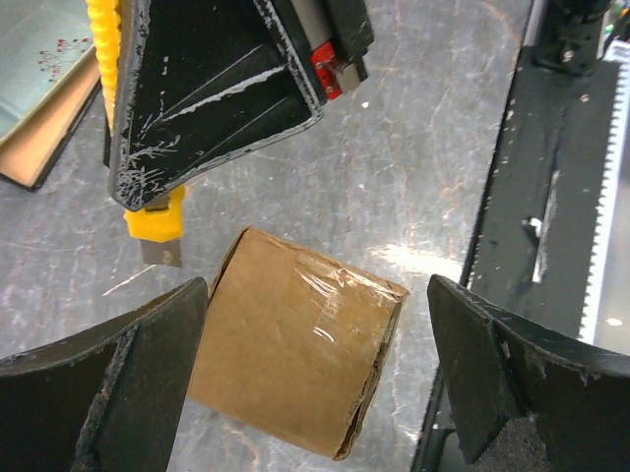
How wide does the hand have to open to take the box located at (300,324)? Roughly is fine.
69 mm
